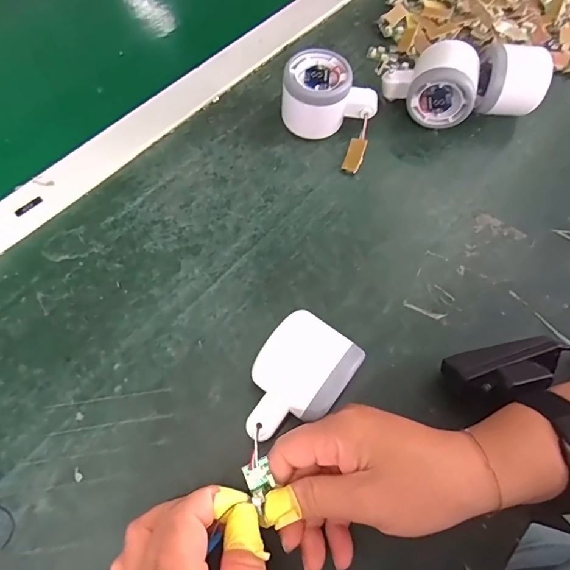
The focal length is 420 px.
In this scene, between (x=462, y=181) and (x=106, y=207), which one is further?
(x=462, y=181)

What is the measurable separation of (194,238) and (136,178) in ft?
0.26

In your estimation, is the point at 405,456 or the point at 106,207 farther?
the point at 106,207

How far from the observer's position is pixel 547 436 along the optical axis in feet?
0.75

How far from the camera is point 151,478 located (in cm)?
27.5

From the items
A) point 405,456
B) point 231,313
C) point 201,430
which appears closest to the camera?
point 405,456

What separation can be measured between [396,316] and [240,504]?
0.17m

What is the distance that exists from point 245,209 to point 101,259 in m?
0.12

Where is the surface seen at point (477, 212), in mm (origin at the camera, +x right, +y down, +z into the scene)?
(168, -64, 369)

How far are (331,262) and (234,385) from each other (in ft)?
0.41

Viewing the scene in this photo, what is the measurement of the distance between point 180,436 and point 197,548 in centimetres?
9.2

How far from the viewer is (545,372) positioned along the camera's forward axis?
264 mm

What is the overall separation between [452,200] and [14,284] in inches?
14.42

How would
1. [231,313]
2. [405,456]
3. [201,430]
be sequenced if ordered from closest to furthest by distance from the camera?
[405,456], [201,430], [231,313]

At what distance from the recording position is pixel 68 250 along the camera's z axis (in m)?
0.34

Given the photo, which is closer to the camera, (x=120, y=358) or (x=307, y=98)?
(x=120, y=358)

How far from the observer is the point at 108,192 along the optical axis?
359 mm

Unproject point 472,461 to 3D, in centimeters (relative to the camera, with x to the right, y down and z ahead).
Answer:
(9.7, 9.2, 21.9)

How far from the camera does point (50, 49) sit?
56.9cm

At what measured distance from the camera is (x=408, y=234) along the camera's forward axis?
0.36 metres

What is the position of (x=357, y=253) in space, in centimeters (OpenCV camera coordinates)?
(6.0, -2.6, 34.9)

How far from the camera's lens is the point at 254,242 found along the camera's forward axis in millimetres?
348

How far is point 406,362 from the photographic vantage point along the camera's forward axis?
12.20 inches
